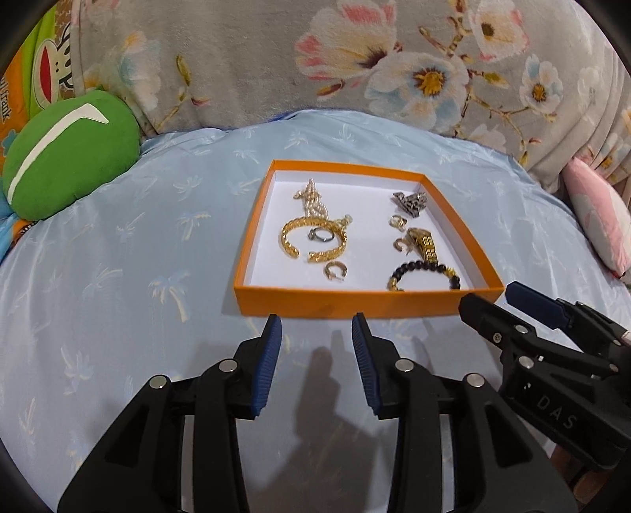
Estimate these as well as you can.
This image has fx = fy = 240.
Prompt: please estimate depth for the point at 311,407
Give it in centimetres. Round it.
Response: about 12 centimetres

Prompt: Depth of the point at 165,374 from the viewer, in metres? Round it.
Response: about 0.12 metres

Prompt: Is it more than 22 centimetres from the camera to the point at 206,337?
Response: no

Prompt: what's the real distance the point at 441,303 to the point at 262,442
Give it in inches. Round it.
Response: about 6 inches

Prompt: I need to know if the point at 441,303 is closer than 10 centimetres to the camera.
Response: no

